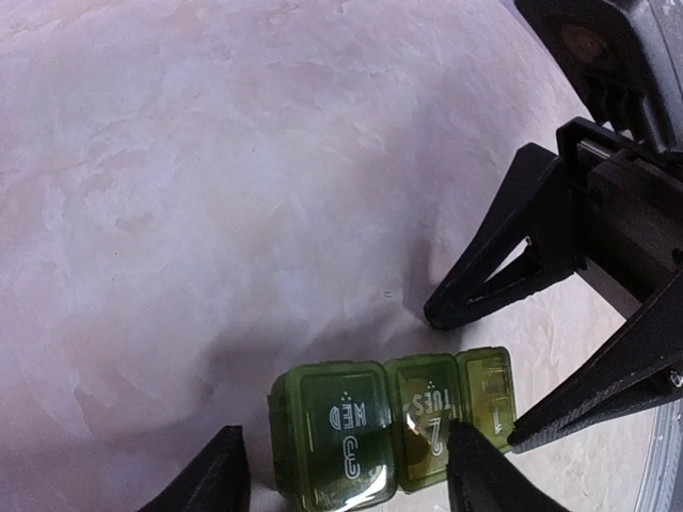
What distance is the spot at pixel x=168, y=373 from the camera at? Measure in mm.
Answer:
Its depth is about 94 millimetres.
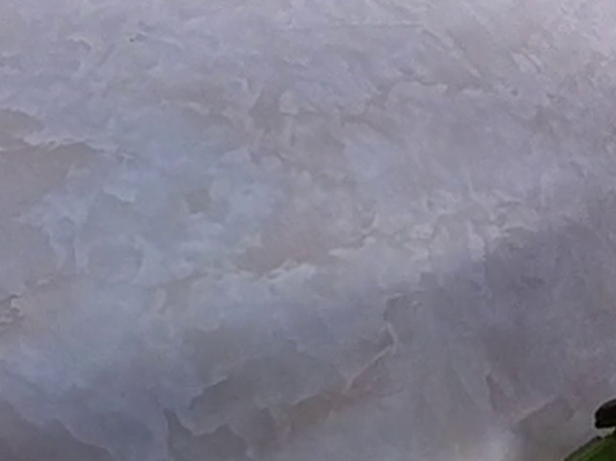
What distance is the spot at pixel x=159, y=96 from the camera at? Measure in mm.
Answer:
Its depth is about 240 millimetres.
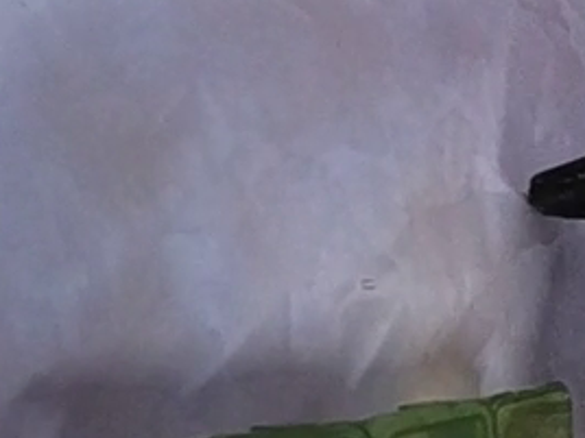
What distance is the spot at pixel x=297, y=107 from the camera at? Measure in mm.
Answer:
Its depth is about 151 millimetres.
